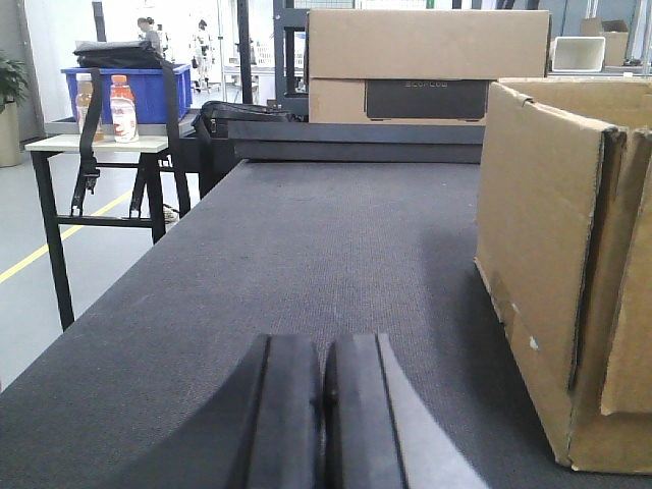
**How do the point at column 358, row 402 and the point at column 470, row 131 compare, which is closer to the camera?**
the point at column 358, row 402

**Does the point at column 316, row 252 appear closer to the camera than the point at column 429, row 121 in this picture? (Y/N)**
Y

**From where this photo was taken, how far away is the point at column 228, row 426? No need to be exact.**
8 centimetres

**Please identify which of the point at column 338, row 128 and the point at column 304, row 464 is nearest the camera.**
the point at column 304, row 464

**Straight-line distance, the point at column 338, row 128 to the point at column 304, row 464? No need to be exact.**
95 centimetres

